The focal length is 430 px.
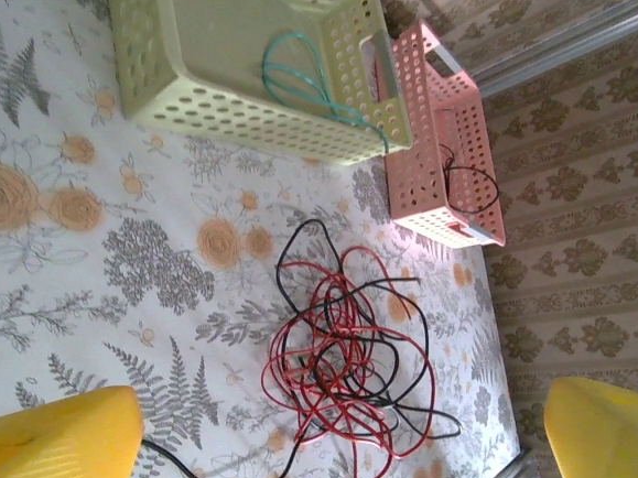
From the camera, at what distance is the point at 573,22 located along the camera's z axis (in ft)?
2.49

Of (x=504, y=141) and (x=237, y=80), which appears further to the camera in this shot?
(x=504, y=141)

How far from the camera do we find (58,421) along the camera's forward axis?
0.08 meters

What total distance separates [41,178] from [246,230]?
0.15 m

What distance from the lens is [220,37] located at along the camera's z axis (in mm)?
395

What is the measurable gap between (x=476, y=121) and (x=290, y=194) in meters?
0.44

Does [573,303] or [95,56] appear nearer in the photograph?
[95,56]

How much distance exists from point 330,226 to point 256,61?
0.590 ft

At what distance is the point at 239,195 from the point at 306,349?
14.3cm

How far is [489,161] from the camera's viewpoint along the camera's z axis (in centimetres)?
68.9

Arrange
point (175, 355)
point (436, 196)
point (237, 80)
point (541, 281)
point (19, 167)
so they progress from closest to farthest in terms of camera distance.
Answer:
point (19, 167), point (175, 355), point (237, 80), point (436, 196), point (541, 281)

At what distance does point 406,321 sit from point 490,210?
256 mm

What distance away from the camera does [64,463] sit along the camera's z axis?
7.2 cm

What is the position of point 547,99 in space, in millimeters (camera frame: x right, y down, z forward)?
(445, -272, 821)

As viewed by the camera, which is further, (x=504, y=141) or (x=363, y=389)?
(x=504, y=141)

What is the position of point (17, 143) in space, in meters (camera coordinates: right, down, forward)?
(-0.173, -0.055, 0.251)

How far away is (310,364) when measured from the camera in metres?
0.37

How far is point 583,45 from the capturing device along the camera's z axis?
77.2cm

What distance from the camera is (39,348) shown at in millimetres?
234

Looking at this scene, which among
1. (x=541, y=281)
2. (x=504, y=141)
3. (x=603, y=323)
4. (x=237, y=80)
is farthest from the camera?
(x=504, y=141)

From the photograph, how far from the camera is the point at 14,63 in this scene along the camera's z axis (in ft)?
0.85

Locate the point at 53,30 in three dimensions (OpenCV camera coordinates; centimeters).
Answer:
(-17.1, -13.5, 28.3)

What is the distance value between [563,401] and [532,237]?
2.659 ft
